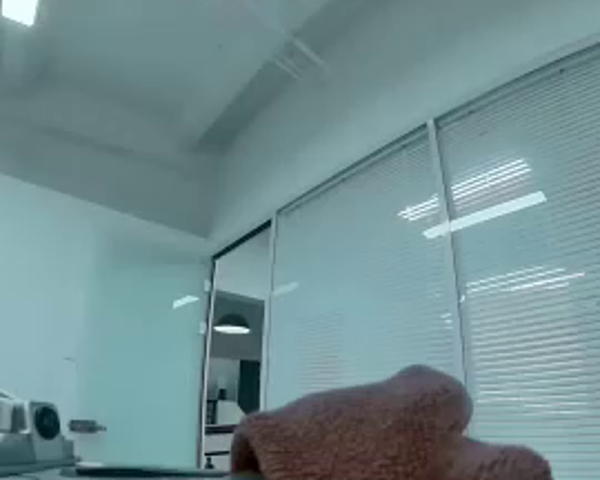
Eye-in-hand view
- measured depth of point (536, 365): 746 millimeters
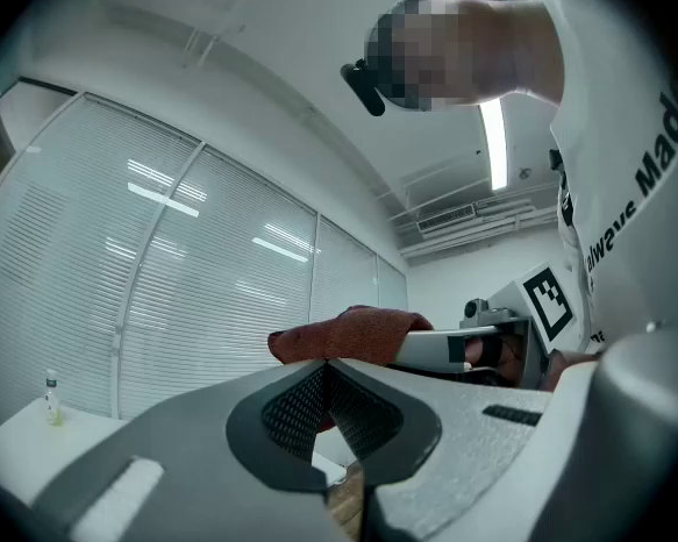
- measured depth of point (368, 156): 2106 millimeters
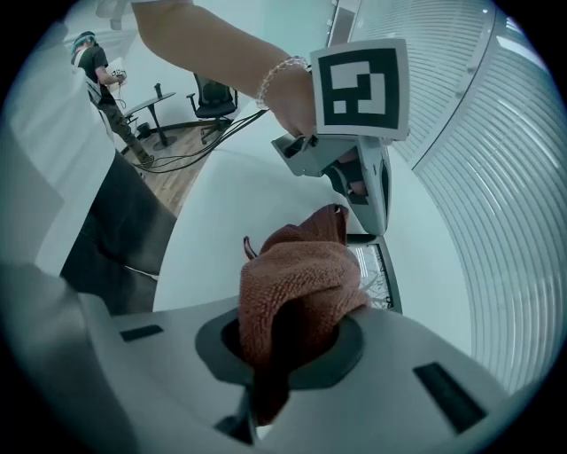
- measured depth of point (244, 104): 1558 millimeters
